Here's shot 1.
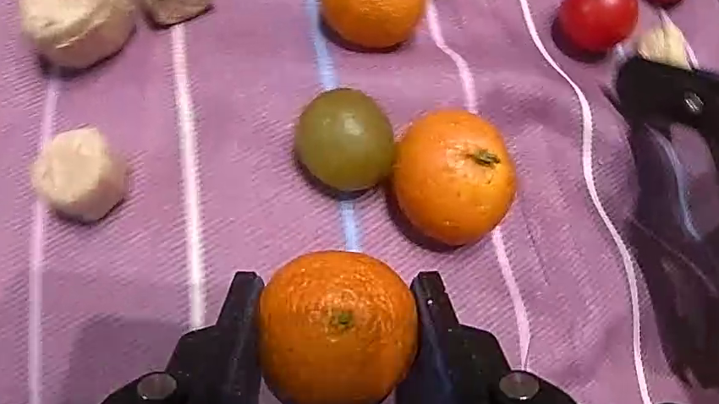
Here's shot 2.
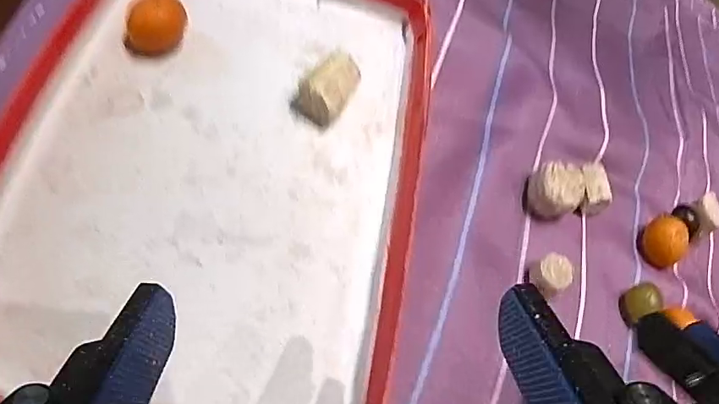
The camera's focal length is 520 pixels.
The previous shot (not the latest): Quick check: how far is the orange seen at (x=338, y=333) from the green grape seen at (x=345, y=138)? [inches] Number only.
2.0

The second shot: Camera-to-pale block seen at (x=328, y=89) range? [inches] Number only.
10.8

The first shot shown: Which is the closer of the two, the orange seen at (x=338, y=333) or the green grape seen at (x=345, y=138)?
orange

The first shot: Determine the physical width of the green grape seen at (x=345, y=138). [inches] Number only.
1.1

